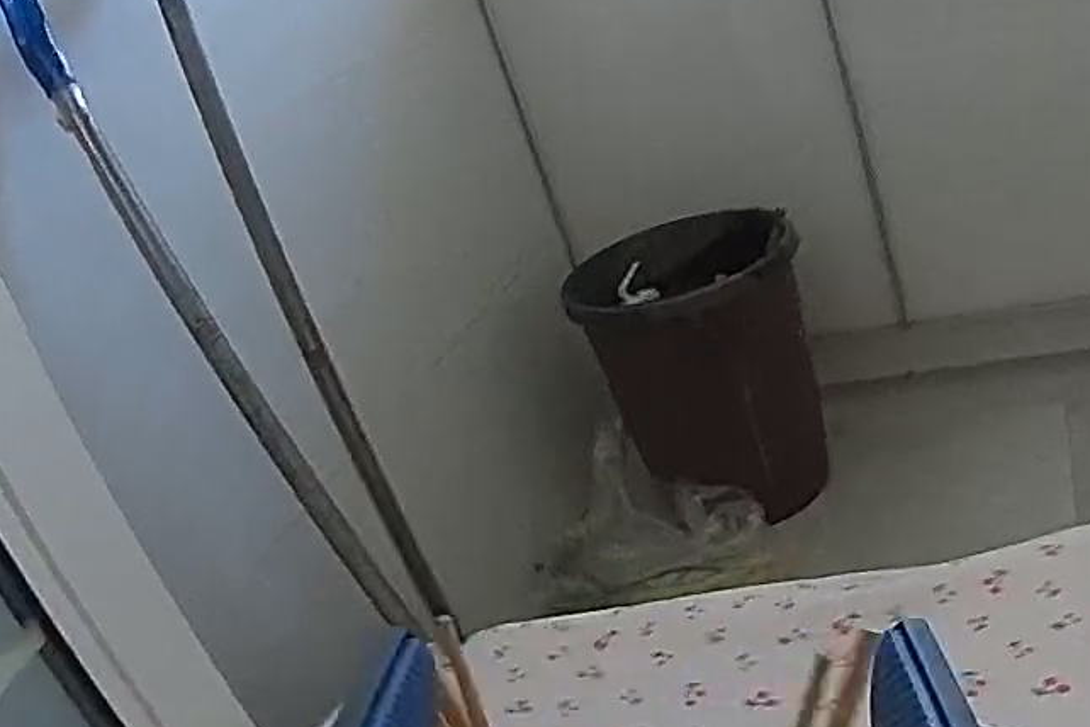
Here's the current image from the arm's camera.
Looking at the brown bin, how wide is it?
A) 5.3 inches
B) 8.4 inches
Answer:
B
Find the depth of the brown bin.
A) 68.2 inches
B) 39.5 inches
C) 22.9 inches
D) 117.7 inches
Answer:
B
